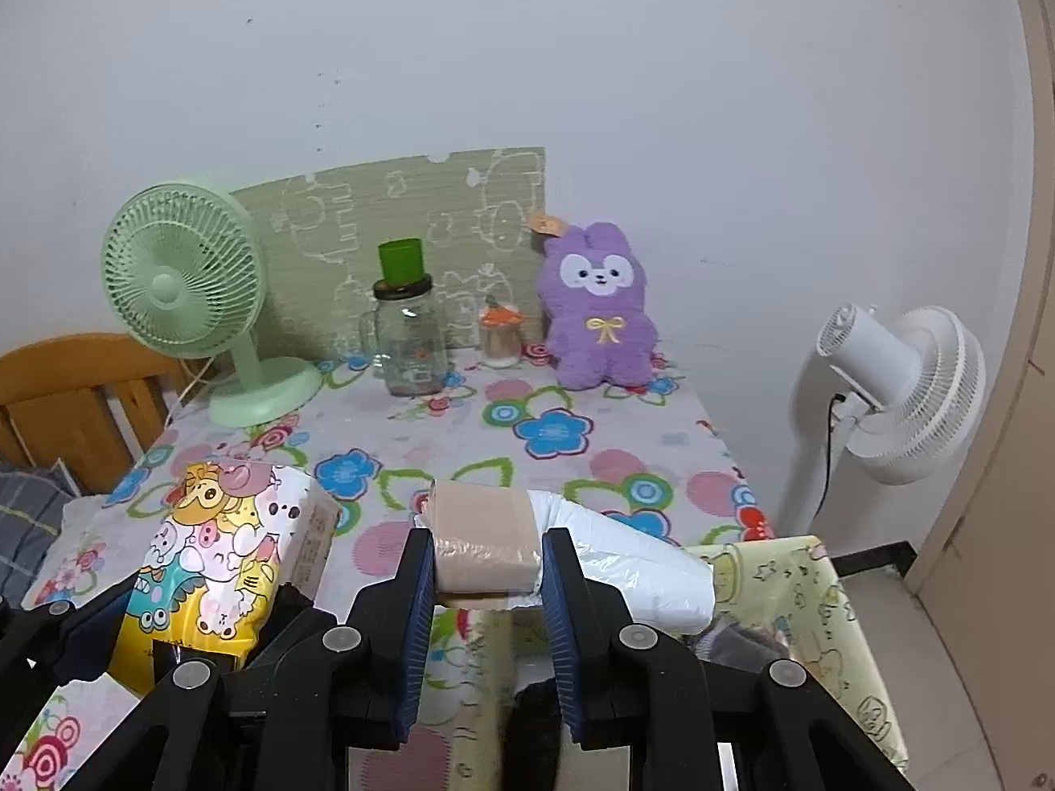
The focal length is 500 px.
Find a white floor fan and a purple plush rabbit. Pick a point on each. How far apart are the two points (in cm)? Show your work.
White floor fan: pixel (882, 432), depth ~ 55.0 cm
Purple plush rabbit: pixel (592, 280), depth ~ 57.4 cm
Gap across the image ~ 48.3 cm
Depth gap = 57.4 - 55.0 = 2.4 cm
Distance = sqrt(gap across the image**2 + depth gap**2) = sqrt(48.3**2 + 2.4**2) = 48.4 cm
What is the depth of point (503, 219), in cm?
63.3
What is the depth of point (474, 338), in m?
0.725
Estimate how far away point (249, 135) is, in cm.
55.7
